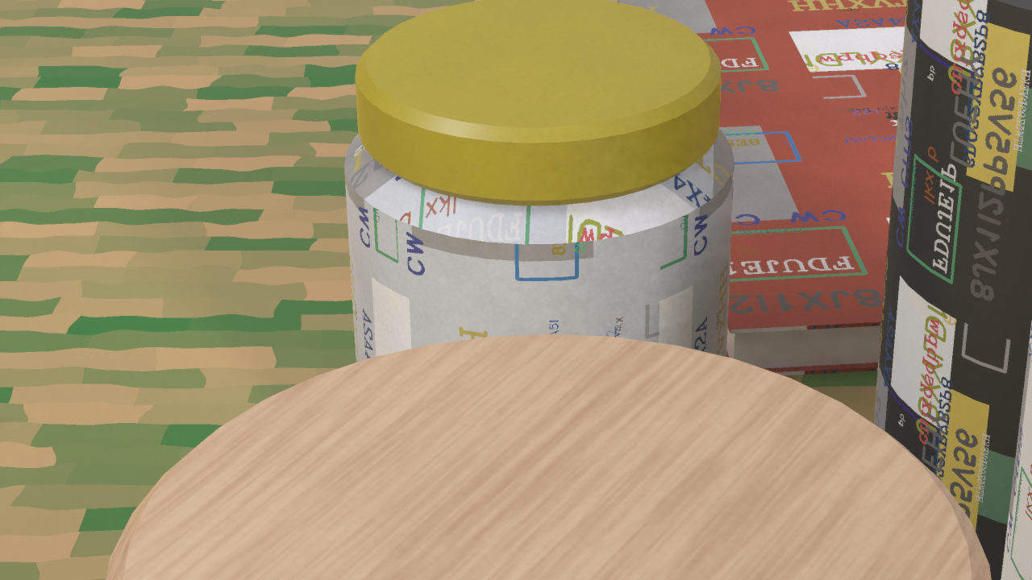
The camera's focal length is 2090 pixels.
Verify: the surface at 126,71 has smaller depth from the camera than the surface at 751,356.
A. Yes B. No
B. No
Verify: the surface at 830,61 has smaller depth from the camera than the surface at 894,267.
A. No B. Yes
A. No
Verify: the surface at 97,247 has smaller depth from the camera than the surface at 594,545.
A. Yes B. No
B. No
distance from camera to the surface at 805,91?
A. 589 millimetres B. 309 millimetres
A. 589 millimetres
